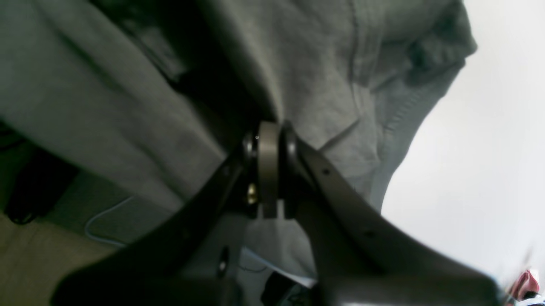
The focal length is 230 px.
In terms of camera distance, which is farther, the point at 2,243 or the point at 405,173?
the point at 2,243

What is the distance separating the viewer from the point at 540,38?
0.831ft

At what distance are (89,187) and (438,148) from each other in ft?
3.11

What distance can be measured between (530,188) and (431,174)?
0.677 feet

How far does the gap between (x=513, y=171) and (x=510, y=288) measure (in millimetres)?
218

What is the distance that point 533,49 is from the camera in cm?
25.2

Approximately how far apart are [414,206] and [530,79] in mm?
207

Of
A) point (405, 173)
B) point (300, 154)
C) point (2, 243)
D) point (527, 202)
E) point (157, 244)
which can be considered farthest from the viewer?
point (2, 243)

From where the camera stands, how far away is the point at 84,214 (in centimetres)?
77.7

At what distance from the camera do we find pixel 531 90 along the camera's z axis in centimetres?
26.5

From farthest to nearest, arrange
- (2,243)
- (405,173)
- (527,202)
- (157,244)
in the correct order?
1. (2,243)
2. (527,202)
3. (405,173)
4. (157,244)

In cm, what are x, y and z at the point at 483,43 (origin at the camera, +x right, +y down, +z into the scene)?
(20.3, -10.7, 22.2)

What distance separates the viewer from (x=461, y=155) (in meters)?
0.24

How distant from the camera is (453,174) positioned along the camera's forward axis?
24.8cm

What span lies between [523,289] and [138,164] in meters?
0.58

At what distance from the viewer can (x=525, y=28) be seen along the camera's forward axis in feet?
0.79

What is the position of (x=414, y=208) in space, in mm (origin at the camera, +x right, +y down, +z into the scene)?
(145, 56, 237)

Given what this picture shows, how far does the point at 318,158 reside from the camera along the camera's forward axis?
3.55 inches

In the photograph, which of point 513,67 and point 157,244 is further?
point 513,67

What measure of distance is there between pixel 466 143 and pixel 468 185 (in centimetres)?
5.2

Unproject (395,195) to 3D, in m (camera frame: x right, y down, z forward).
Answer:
(0.118, 0.040, 0.224)

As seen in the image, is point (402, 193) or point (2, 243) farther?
point (2, 243)

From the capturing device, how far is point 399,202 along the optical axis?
0.23 m
